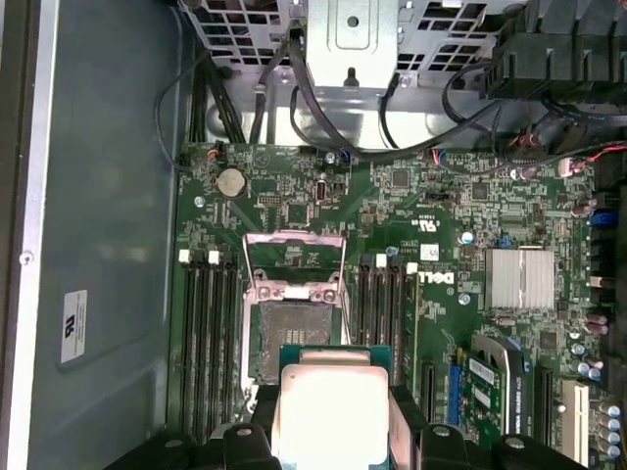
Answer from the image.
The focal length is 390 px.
The depth of pixel (534, 107) is 26.9 centimeters.
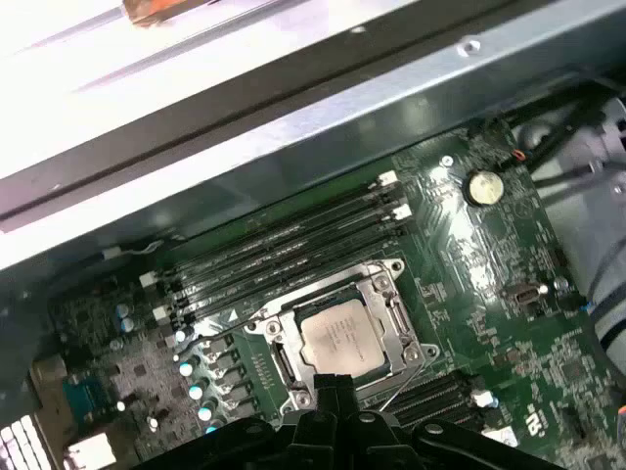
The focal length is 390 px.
The depth of pixel (467, 241) is 23.5 centimeters.
